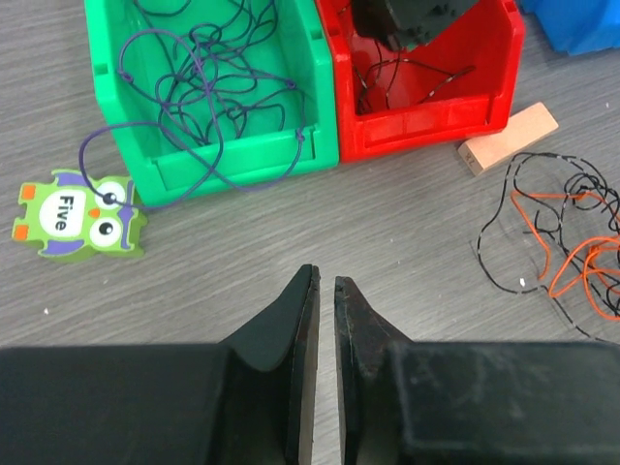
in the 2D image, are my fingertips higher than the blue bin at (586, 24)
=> No
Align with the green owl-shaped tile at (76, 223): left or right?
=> Left
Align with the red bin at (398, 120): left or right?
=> Right
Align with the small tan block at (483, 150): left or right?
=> Right
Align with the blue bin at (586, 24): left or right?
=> Right
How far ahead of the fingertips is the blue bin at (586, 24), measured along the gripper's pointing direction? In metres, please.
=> Approximately 0.226 metres
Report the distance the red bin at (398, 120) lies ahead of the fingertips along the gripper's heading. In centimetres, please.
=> Approximately 13.9 centimetres
